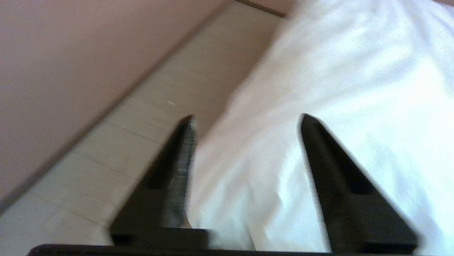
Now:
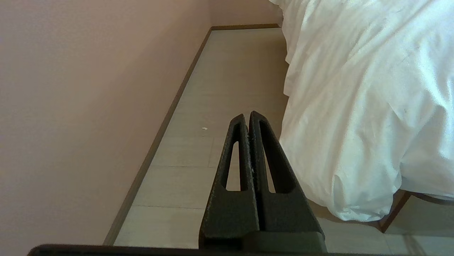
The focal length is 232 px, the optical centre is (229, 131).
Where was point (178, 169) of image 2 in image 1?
[127, 133]
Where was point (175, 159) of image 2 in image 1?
[129, 122]
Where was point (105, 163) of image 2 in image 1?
[49, 109]
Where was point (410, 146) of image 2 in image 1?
[252, 216]
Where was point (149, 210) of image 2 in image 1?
[83, 161]
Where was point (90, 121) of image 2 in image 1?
[40, 68]
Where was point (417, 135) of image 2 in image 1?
[259, 211]
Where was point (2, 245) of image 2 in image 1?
out of view
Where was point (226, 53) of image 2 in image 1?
[232, 30]
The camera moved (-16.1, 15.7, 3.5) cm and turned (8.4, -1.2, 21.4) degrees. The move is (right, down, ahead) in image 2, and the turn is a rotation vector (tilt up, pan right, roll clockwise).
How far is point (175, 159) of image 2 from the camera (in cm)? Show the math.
Same point in image 1: (129, 122)
Lens distortion: small
With the camera's turn undone = (129, 122) rotated by (-8.4, 1.2, -21.4) degrees = (143, 192)
Disparity in y = 192 - 159 = 33 px
Pixels from centre = 192 - 131 = 61 px
Depth = (focal length × move down - pixels from centre × move ahead) / disparity = (232 × 15.7 - 61 × 3.5) / 33 = (3642.4 - 213.5) / 33 = 3428.9 / 33 = 103.9 cm
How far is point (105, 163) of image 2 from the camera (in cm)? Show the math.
Same point in image 1: (49, 109)
Lens distortion: small
With the camera's turn undone = (49, 109) rotated by (-8.4, 1.2, -21.4) degrees = (64, 209)
Disparity in y = 209 - 163 = 46 px
Pixels from centre = 209 - 131 = 78 px
Depth = (focal length × move down - pixels from centre × move ahead) / disparity = (232 × 15.7 - 78 × 3.5) / 46 = (3642.4 - 273) / 46 = 3369.4 / 46 = 73.2 cm
